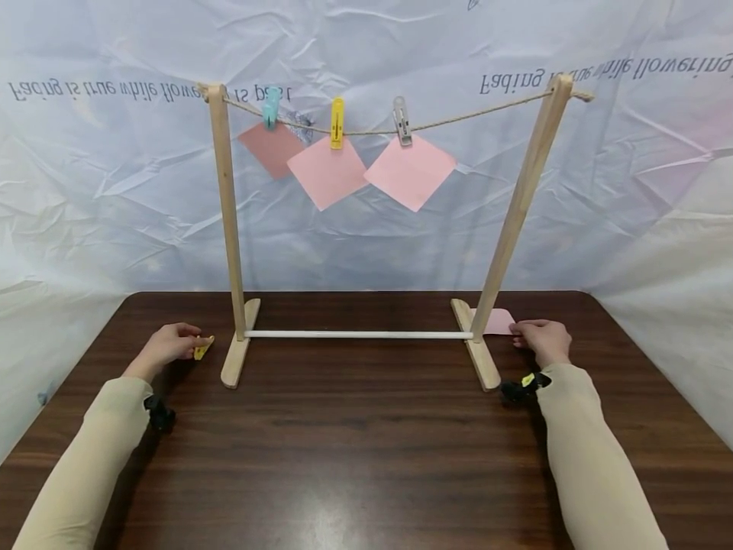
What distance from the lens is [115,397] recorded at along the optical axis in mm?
407

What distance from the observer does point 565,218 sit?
0.656 metres

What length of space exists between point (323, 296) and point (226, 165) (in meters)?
0.409

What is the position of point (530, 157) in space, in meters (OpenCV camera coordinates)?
(0.182, -0.147, 0.419)

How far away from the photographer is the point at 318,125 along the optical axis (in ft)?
1.506

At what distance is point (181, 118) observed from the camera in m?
0.456

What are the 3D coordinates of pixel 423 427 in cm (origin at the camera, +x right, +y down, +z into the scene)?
(8.1, 24.5, 52.6)

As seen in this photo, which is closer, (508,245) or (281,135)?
(281,135)

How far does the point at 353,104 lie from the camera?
44.6cm

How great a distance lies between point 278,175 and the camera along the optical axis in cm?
46.8

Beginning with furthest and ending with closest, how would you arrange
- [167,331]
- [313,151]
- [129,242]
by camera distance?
1. [129,242]
2. [167,331]
3. [313,151]

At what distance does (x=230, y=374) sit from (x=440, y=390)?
1.128 feet

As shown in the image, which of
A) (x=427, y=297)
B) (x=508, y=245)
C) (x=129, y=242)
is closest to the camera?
(x=508, y=245)

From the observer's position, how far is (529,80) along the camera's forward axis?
1.507 ft

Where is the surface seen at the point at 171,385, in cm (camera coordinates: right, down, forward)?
(-32.5, 20.6, 56.0)

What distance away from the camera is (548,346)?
57.0 cm

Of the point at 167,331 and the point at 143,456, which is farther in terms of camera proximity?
the point at 167,331

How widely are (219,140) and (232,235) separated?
0.481 ft

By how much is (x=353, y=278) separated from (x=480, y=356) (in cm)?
28.3

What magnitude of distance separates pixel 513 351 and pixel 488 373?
0.300 ft

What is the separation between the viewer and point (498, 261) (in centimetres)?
52.2

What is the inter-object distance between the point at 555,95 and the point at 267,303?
0.591 m
